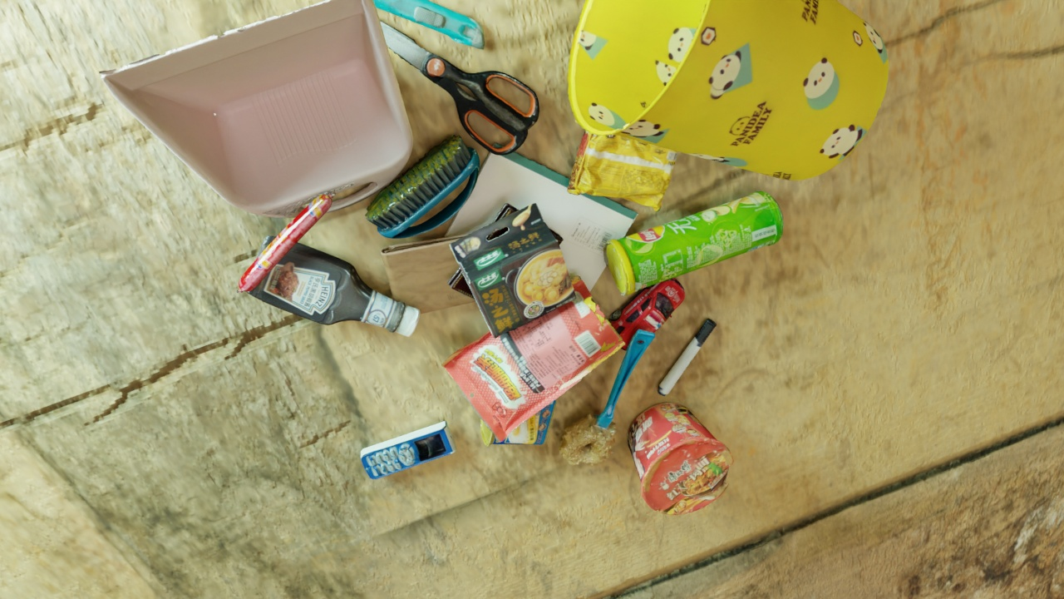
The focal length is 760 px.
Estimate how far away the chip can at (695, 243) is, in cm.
95.2
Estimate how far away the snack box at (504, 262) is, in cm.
89.4
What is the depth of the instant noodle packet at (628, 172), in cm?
90.0
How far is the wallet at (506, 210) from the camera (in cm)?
91.8
